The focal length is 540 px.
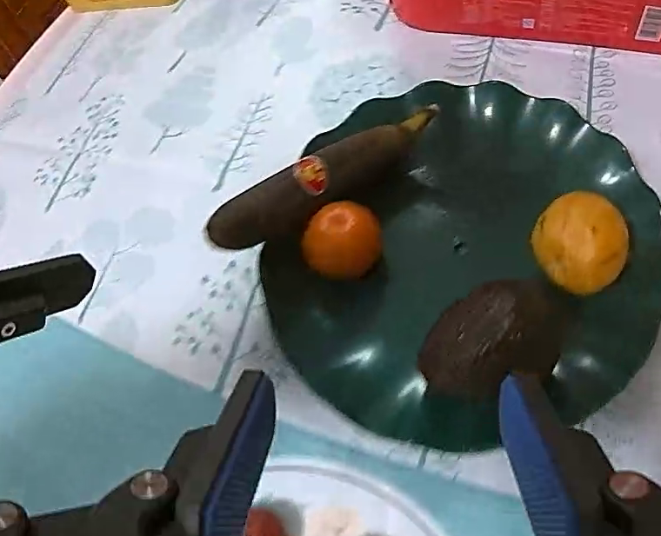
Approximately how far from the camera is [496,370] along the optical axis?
0.766 ft

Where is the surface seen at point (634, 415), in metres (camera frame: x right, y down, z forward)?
(0.165, 0.084, 0.251)

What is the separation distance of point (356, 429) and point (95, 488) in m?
0.177

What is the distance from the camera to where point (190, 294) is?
1.135ft

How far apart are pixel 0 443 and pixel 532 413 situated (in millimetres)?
384

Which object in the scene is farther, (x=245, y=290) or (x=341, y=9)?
(x=341, y=9)

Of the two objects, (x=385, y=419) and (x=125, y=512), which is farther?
(x=385, y=419)

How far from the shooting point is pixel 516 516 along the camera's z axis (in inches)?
9.64

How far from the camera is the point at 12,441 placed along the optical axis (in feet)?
1.073

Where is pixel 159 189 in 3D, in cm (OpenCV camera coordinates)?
(-13.2, -5.9, 39.2)

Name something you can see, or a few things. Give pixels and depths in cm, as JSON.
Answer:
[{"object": "dark green scalloped plate", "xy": [593, 168], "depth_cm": 30.0}, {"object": "dark rough avocado", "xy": [484, 337], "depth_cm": 23.4}, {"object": "blackened banana", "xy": [323, 185], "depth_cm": 30.6}, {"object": "yellow-orange citrus", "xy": [580, 241], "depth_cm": 25.1}, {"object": "white plate", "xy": [429, 531], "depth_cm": 25.2}]

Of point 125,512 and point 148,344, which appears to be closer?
point 125,512

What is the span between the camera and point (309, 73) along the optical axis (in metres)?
0.413

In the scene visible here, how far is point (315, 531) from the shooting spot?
10.43 inches

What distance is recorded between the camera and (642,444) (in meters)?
0.242

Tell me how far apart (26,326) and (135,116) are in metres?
0.352

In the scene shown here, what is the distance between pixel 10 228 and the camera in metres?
0.417

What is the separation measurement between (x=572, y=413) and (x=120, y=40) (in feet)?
1.772
